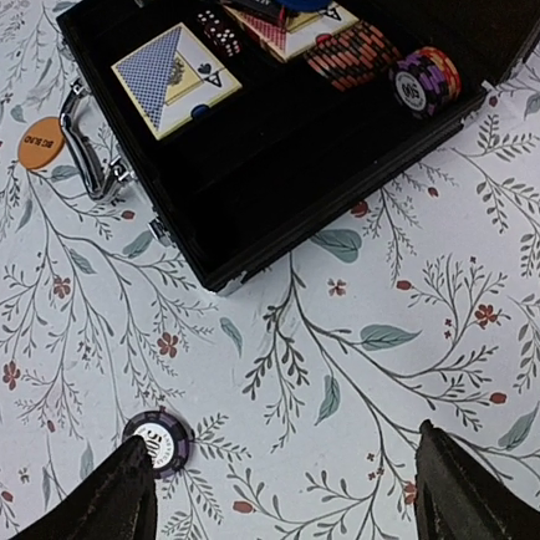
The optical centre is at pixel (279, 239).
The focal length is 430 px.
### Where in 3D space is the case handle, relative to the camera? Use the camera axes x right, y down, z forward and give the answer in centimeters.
[-12.4, -3.8, 27.6]

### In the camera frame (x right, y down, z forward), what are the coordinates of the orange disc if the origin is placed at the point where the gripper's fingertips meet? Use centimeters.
[-19.0, -12.5, 20.3]

